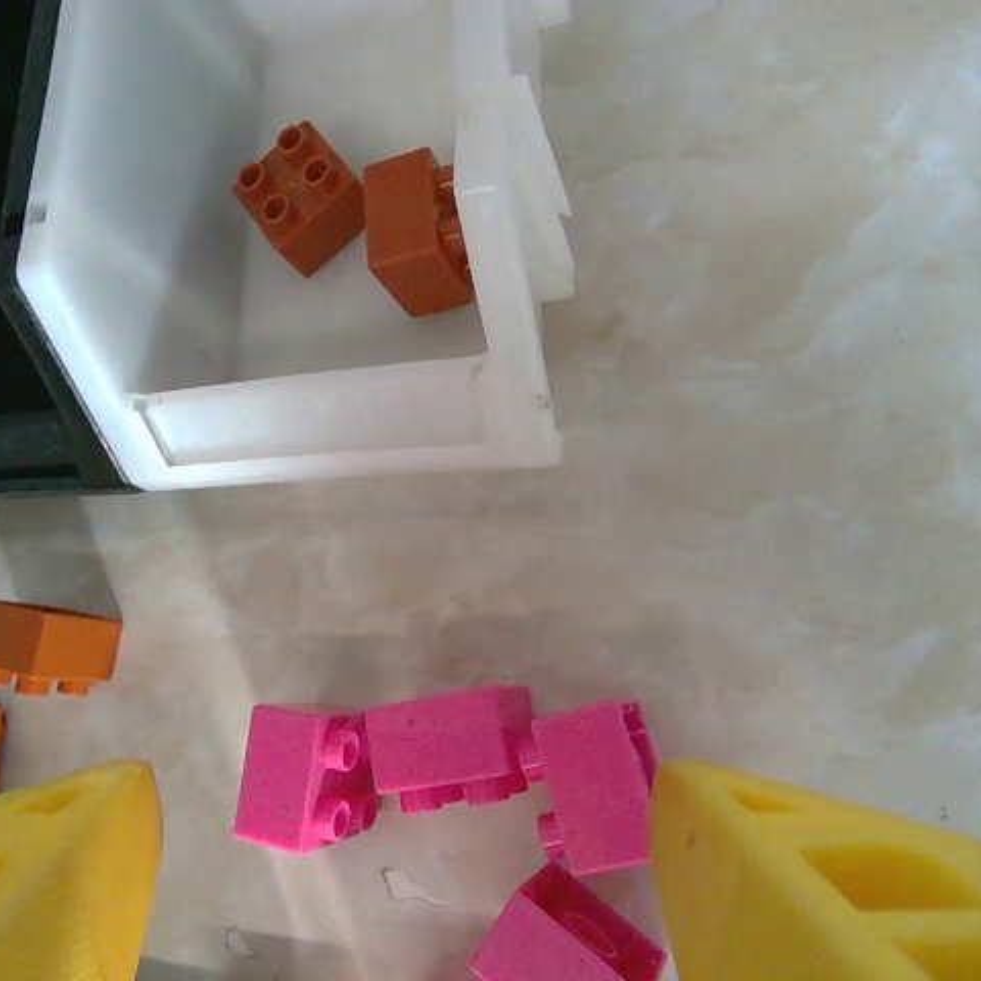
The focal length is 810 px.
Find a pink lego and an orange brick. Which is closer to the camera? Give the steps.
Pink lego: pixel (307, 796), depth ≈ 18.6 cm
Orange brick: pixel (29, 644), depth ≈ 22.9 cm
Compare the depths: 18.6 < 22.9
Answer: pink lego
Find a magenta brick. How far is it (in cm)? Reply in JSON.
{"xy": [444, 746], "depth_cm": 17.5}
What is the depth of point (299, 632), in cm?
23.2
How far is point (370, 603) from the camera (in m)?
0.225
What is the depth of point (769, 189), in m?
0.206
